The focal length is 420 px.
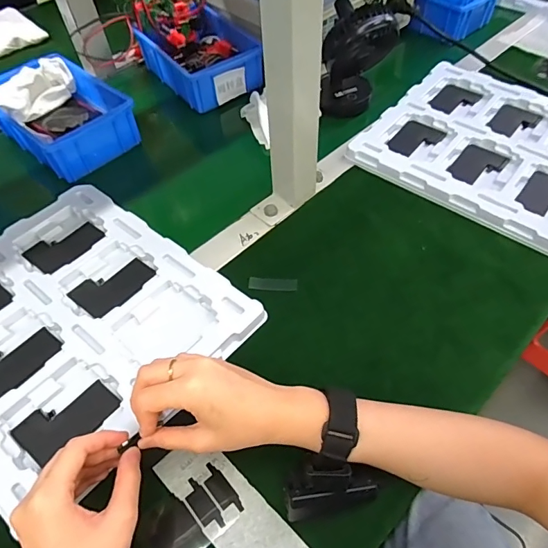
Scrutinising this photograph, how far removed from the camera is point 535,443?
0.297 m

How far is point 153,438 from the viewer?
31.0 centimetres

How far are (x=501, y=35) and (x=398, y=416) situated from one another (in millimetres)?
767

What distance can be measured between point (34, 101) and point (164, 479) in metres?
0.559

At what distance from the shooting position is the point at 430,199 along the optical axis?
527 mm

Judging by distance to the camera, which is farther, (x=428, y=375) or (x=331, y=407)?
(x=428, y=375)

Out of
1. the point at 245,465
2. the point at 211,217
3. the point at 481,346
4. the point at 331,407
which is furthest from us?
the point at 211,217

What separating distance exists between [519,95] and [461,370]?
18.25 inches

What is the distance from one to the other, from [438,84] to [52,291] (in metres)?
0.608

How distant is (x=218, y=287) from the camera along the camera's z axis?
44.7 cm

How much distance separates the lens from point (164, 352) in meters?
0.410

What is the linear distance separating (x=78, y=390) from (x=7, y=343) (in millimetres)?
98

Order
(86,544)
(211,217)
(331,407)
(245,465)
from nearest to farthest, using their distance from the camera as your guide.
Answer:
(86,544) < (331,407) < (245,465) < (211,217)

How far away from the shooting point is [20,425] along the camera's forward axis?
0.370 metres

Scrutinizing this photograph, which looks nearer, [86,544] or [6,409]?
[86,544]

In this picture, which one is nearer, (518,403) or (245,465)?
(245,465)

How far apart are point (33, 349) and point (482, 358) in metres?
0.440

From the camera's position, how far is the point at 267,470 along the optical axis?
0.338 meters

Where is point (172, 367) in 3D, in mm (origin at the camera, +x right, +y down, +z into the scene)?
(-72, 68, 301)

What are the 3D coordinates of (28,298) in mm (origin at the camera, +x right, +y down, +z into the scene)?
(-255, 27, 451)

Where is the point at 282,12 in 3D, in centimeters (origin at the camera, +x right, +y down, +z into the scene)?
(0.8, -21.6, 37.4)

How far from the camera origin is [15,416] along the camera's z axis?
14.71 inches

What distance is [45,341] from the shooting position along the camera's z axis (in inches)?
16.69
